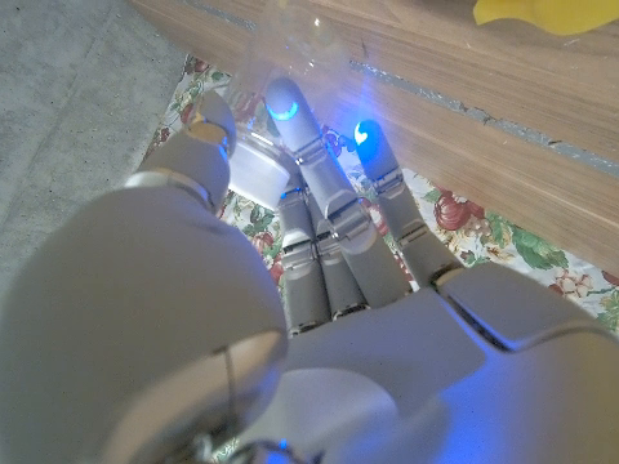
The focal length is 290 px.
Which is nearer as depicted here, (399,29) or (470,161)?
(399,29)

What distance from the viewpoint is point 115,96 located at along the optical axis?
0.863 meters

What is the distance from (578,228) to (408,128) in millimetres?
247

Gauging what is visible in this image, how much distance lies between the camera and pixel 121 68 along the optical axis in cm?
84.6

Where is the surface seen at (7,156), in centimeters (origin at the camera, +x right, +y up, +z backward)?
(-70.5, 16.2, -78.4)

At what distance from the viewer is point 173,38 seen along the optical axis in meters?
0.827

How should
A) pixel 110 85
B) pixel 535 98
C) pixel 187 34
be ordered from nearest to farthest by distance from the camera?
pixel 535 98 < pixel 187 34 < pixel 110 85

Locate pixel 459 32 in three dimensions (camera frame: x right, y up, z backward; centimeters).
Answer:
(10.8, 13.0, -19.7)

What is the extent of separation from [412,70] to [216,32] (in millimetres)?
431

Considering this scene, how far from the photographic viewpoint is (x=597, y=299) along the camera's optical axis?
386 millimetres

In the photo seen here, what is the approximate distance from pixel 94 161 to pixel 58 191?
0.113 m

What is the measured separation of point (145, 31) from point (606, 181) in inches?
40.51

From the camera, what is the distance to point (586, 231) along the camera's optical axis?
0.319 meters

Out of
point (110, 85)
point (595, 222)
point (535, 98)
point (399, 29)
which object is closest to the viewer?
point (535, 98)

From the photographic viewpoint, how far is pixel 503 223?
0.455 meters

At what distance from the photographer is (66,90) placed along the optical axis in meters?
0.797

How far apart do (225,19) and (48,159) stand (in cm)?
65.7

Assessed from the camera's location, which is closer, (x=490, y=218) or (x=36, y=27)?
(x=490, y=218)

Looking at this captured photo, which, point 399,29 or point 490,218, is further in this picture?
point 490,218

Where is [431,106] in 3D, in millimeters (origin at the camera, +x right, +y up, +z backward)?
(133, 125, -301)

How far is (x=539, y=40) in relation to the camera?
0.532ft

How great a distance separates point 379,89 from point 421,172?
0.705 ft

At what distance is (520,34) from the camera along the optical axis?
16.7 centimetres
